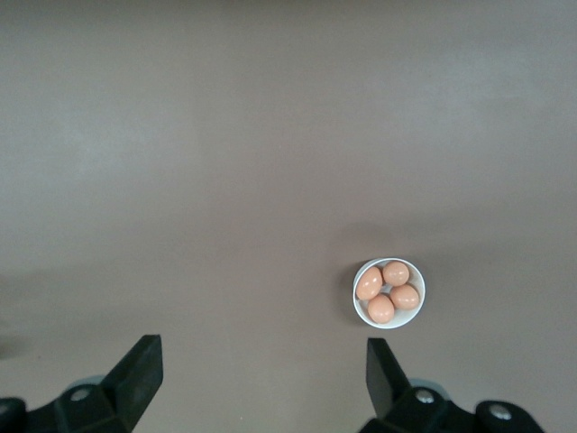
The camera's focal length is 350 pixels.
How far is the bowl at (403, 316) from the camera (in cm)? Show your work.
Actual size: about 11.7 cm
Edge pixels: (389, 258), (389, 328)
Size in pixels = 328 - 258 = 70 px
Depth = focal length * actual size / size in pixels = 350 * 11.7 / 70 = 58.5 cm
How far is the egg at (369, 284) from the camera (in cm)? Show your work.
Actual size: about 5.7 cm
Edge pixels: (362, 299), (378, 268)
Size in pixels = sqrt((378 - 362)^2 + (299 - 268)^2) = 35 px
Depth = focal length * actual size / size in pixels = 350 * 5.7 / 35 = 57.0 cm
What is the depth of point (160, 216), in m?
0.560
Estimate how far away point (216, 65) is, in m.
0.532
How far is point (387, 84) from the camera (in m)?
0.554
